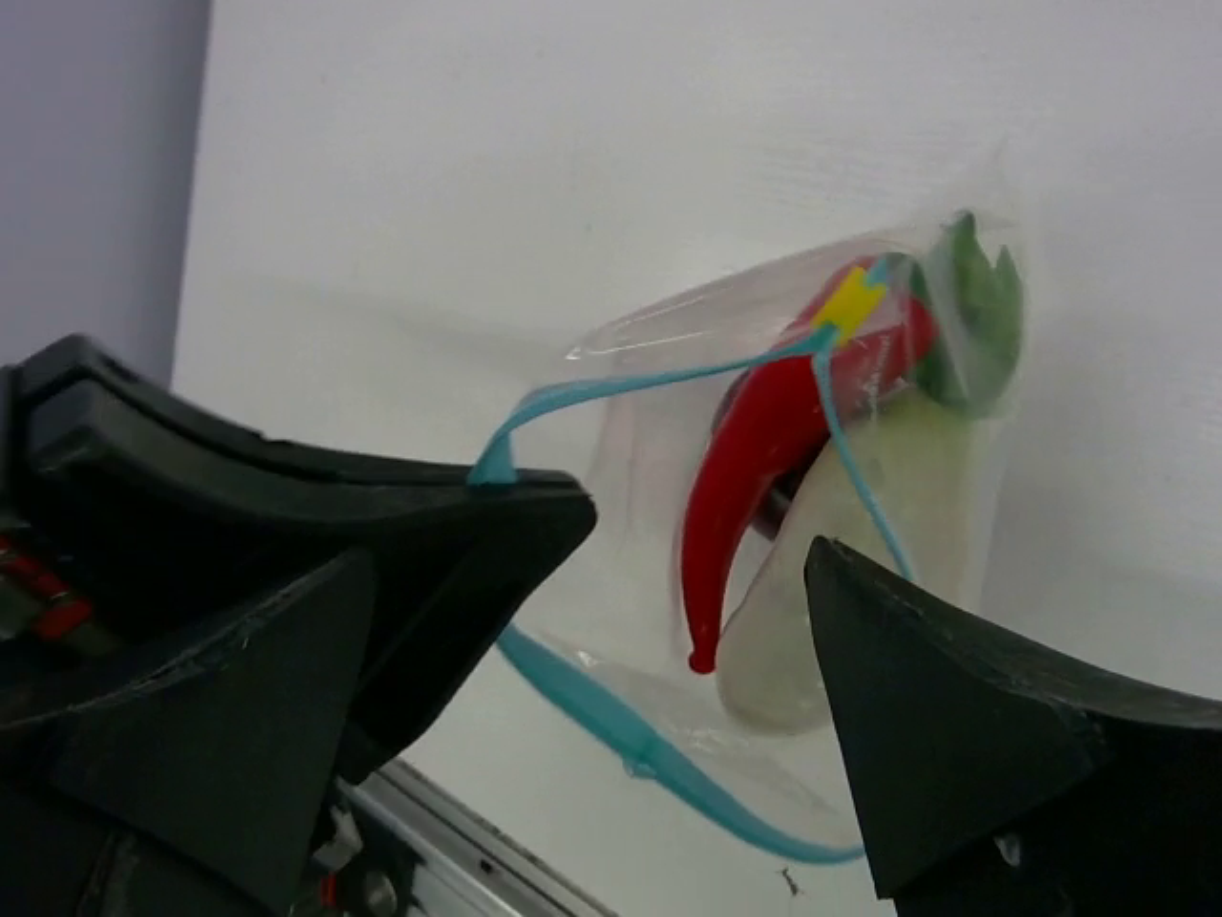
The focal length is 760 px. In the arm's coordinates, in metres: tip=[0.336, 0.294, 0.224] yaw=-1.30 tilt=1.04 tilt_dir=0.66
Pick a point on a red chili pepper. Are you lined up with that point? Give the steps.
Red chili pepper: pixel (774, 428)
Where the gripper would land if lowered vertically: (858, 527)
Gap right in the picture ≈ 0.016 m (measured in the arm's xy plane; from this camera angle, the point appears left of the landing spot)
Gap up in the picture ≈ 0.030 m
Picture right, in the arm's axes = (cos(yaw), sin(yaw)) = (cos(-1.30), sin(-1.30)) = (0.267, -0.964)
Picture up, in the arm's axes = (-sin(yaw), cos(yaw)) = (0.964, 0.267)
Move = gap right · picture right + gap up · picture up = 0.016 · (0.267, -0.964) + 0.030 · (0.964, 0.267) = (0.033, -0.007) m
Target = tip + move = (0.336, 0.294) + (0.033, -0.007) = (0.369, 0.287) m
Length of the move = √(0.033² + (-0.007)²) = 0.034 m
Lined up (within 0.02 m)? 0.034 ≥ 0.02, so no
